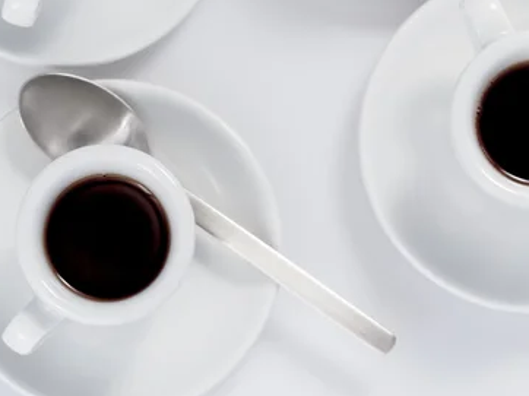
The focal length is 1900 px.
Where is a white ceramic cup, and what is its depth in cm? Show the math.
Position in the image: (46, 276)
Edge pixels: (13, 349), (157, 161)
Span in pixels = √((157 − 13)² + (349 − 161)²) = 237 px
Physical span ≈ 7.3 cm
Depth = focal length × physical span / span in pixels = 1900 × 7.3 / 237 = 58.5 cm
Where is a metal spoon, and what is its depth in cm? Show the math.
Position in the image: (119, 124)
Edge pixels: (28, 81), (390, 349)
Span in pixels = √((390 − 28)² + (349 − 81)²) = 450 px
Physical span ≈ 14.5 cm
Depth = focal length × physical span / span in pixels = 1900 × 14.5 / 450 = 61.2 cm
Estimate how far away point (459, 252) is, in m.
0.613
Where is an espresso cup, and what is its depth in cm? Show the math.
Position in the image: (89, 265)
Edge pixels: (13, 349), (160, 164)
Span in pixels = √((160 − 13)² + (349 − 164)²) = 236 px
Physical span ≈ 7.4 cm
Depth = focal length × physical span / span in pixels = 1900 × 7.4 / 236 = 59.6 cm
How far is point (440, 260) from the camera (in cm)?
61.3
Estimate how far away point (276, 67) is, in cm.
63.1
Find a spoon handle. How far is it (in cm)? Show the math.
Position in the image: (290, 275)
Edge pixels: (187, 192), (392, 347)
Span in pixels = √((392 − 187)² + (347 − 192)²) = 257 px
Physical span ≈ 8.2 cm
Depth = focal length × physical span / span in pixels = 1900 × 8.2 / 257 = 60.6 cm
